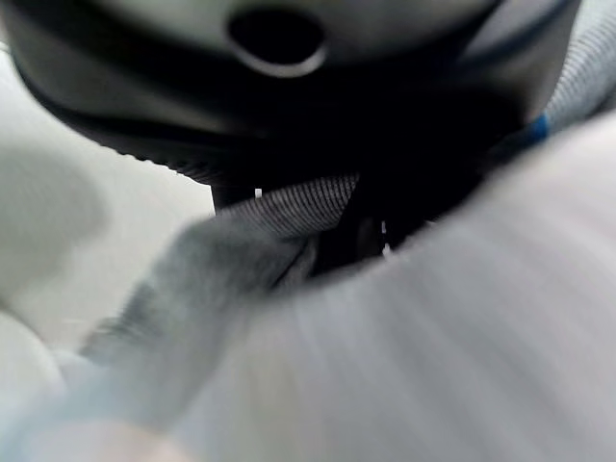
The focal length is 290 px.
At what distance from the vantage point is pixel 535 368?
45mm

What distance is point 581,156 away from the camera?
0.199 ft

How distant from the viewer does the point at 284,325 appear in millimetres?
69

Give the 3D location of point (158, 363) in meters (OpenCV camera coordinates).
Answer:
(-0.045, 0.033, 0.081)

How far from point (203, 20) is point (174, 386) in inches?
3.17

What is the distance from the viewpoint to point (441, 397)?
49mm

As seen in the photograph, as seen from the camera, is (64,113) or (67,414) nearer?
(64,113)

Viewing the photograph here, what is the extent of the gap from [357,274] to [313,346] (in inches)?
0.74

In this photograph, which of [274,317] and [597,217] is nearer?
[597,217]

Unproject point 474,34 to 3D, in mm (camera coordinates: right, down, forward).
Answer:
(19, -25, 36)

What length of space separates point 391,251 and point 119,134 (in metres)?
0.07

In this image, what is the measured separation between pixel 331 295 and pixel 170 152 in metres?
0.05

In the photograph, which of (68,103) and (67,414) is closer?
(68,103)

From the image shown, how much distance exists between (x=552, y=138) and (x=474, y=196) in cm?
2.4

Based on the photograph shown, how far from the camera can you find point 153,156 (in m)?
0.08

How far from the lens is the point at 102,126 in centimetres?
5.8

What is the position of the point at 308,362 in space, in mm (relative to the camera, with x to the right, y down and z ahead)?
(-3, 26, 63)

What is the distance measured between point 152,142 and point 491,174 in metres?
0.08

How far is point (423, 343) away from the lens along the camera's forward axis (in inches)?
2.12

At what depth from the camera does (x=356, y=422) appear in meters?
0.07

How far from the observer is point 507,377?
4.6cm
